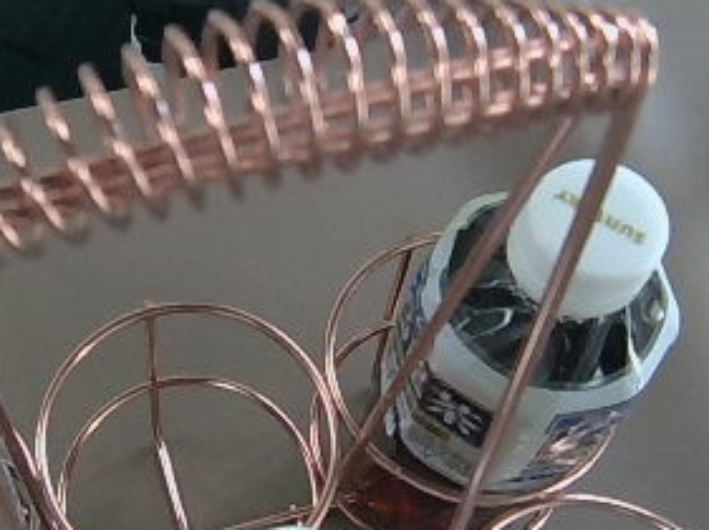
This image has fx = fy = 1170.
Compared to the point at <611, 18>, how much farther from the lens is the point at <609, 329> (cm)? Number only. 14.2
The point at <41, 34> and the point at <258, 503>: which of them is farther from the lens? point at <41, 34>
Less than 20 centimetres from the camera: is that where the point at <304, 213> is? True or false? False.
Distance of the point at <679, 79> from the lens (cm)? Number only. 56.0
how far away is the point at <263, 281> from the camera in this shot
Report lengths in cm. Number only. 48.3
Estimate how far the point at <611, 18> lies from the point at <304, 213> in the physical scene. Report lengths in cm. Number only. 35.5
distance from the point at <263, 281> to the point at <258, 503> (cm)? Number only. 9.4
